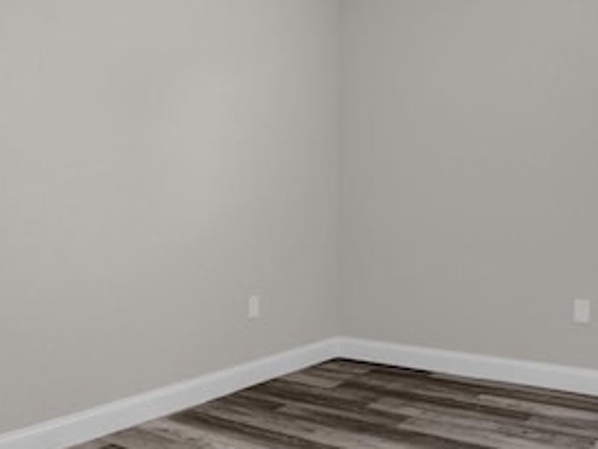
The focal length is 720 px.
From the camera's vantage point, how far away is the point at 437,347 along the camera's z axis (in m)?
4.35

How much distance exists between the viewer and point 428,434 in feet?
10.4

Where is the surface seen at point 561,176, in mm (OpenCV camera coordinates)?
(1393, -261, 3848)

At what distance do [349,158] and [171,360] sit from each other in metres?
1.83

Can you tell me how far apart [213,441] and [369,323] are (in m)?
1.75

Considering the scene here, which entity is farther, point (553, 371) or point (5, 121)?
point (553, 371)

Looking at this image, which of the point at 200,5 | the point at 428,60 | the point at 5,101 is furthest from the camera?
the point at 428,60

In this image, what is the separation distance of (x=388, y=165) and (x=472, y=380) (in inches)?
53.4

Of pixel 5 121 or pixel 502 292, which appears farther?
pixel 502 292

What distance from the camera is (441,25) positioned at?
423 cm

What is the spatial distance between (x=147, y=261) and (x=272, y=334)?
110cm

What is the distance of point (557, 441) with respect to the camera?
122 inches

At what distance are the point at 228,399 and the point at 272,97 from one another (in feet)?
5.58

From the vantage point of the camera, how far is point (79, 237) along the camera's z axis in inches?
120

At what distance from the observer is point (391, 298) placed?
4522 millimetres

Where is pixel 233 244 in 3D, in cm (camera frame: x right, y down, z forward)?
(-36, 10, 391)

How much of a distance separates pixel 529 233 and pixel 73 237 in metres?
2.40

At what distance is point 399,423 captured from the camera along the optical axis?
131 inches

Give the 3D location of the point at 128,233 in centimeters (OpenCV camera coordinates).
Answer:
(-78, 4, 328)

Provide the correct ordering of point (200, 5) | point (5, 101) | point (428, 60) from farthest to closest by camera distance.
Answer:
point (428, 60) > point (200, 5) > point (5, 101)

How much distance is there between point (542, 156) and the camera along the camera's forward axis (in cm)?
390

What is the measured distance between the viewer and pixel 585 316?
12.5 feet

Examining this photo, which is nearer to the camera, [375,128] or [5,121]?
[5,121]
